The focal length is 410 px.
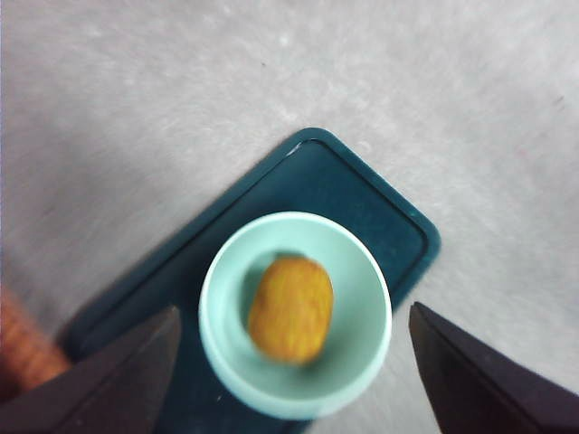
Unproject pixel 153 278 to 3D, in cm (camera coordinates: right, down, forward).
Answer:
(-10.5, 4.5, 30.2)

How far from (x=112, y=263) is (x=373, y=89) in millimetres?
291

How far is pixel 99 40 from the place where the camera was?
0.377 metres

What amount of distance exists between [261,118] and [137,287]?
18.2cm

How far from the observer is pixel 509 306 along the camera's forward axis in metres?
0.351

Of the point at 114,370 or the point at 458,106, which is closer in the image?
the point at 114,370

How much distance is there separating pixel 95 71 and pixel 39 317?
0.701ft

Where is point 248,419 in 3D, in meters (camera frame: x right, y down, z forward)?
(-0.033, 0.138, 0.281)

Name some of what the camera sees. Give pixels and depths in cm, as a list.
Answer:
- yellow-brown fruit (290, 309): 26.6 cm
- dark flat rectangular tray (336, 180): 36.4 cm
- teal-green bowl (357, 336): 28.0 cm

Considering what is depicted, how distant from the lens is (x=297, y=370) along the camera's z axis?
0.291 m

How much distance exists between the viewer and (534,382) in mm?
79

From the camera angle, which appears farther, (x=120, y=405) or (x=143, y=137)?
(x=143, y=137)

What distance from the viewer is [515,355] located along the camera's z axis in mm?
336

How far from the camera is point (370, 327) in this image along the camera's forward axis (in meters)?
0.275

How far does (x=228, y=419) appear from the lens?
278 mm

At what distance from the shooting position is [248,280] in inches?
12.05

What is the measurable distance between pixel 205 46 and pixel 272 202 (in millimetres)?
174

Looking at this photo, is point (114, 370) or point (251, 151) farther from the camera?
point (251, 151)
